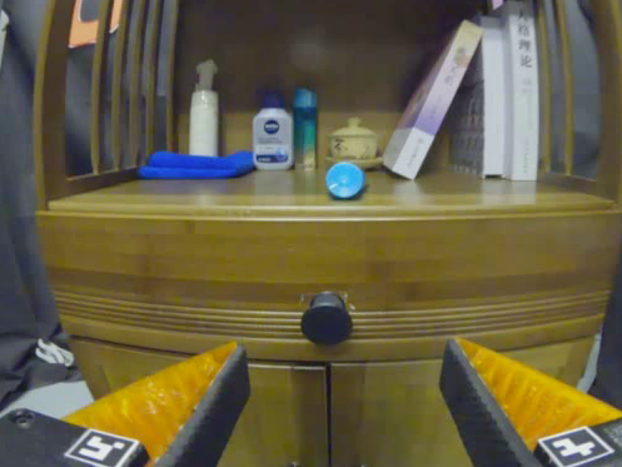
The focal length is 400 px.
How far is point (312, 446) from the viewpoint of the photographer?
369 mm

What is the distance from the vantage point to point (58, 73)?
0.306 m

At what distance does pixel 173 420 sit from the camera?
0.329ft

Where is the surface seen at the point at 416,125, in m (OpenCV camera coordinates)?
(0.125, -0.147, 0.456)

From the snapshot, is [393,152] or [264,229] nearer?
[264,229]

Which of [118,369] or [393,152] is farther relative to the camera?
[393,152]

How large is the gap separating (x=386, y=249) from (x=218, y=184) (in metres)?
0.239

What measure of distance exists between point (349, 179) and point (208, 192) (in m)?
0.152

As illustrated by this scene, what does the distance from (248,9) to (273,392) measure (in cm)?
64.3

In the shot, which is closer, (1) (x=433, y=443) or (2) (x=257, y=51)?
(1) (x=433, y=443)

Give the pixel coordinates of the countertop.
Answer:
(269, 192)

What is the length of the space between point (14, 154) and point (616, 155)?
52.58 inches

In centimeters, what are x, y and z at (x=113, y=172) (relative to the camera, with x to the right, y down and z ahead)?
(-24.4, -7.9, 44.6)

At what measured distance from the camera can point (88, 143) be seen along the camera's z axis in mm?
913

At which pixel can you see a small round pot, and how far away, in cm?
(354, 140), 55.1 cm

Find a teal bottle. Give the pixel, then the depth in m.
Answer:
[304, 125], 0.604 m

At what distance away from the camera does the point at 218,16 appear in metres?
0.578

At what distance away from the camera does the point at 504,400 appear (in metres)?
0.103

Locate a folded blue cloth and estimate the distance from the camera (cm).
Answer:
(198,163), 50.4 cm

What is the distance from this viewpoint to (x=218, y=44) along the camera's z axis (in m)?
0.593

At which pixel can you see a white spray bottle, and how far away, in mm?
[203,112], 580 mm

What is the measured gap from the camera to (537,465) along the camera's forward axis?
66 millimetres

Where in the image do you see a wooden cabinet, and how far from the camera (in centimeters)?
[331, 259], 31.4 centimeters
